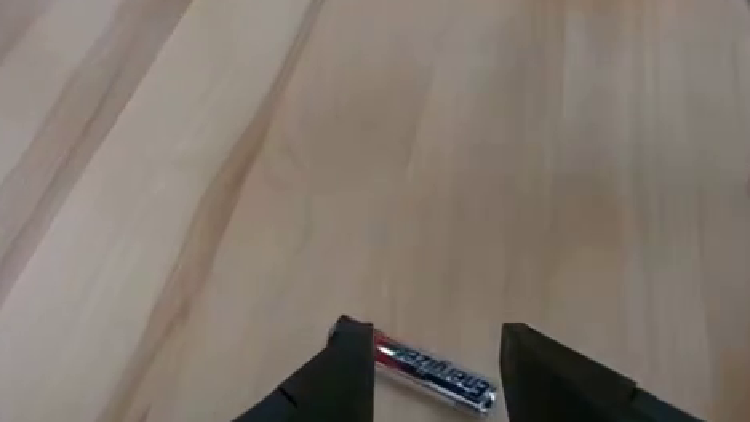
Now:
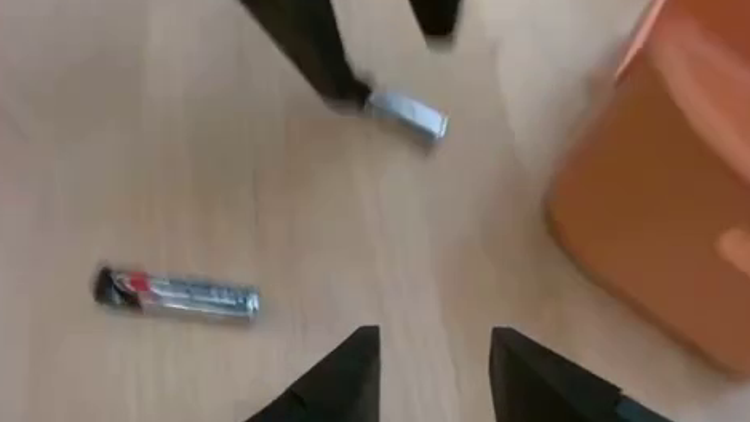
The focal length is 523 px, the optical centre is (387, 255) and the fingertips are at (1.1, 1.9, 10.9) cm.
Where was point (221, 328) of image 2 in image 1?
[449, 414]
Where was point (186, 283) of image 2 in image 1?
[418, 354]
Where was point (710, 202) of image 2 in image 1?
out of view
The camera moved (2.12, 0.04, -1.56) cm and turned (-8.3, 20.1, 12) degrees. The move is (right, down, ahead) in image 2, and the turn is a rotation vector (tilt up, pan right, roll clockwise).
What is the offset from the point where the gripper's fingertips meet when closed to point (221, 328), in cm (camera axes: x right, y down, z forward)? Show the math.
In image 1: (449, 414)
Lens distortion: small
Corrected for the turn = (449, 414) rotated by (8.3, -20.1, -12) degrees = (289, 339)
Disparity in x = 289 - 221 = 68 px
Pixels from centre = 289 - 387 = -98 px
Depth = (focal length × move right - pixels from centre × move ahead) / disparity = (523 × 2.12 - (-98) × (-1.56)) / 68 = (1108.76 - 152.88) / 68 = 955.88 / 68 = 14.1 cm
Right of the camera = (x - centre x) × depth / focal length = (221 - 387) × 14.1 / 523 = -4.5 cm
Down from the camera = (y - centre y) × depth / focal length = (328 - 255) × 14.1 / 523 = 2.0 cm
From the fingertips = (right, down, depth) - fingertips = (-4.5, 2.0, 14.1) - (1.1, 1.9, 10.9) = (-5.6, 0.1, 3.2) cm
Is that point where the fingertips would close? no
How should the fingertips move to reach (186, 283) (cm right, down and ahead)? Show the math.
In image 1: (418, 354)
Lens distortion: small
Corrected for the turn = (418, 354) rotated by (8.3, -20.1, -12) degrees = (245, 290)
Disparity in x = 245 - 186 = 59 px
Pixels from centre = 245 - 387 = -142 px
Depth = (focal length × move right - pixels from centre × move ahead) / disparity = (523 × 2.12 - (-142) × (-1.56)) / 59 = (1108.76 - 221.52) / 59 = 887.24 / 59 = 15.0 cm
Right of the camera = (x - centre x) × depth / focal length = (186 - 387) × 15.0 / 523 = -5.8 cm
Down from the camera = (y - centre y) × depth / focal length = (283 - 255) × 15.0 / 523 = 0.8 cm
From the fingertips = (right, down, depth) - fingertips = (-5.8, 0.8, 15.0) - (1.1, 1.9, 10.9) = (-6.9, -1.1, 4.1) cm
Is that point where the fingertips would close? no
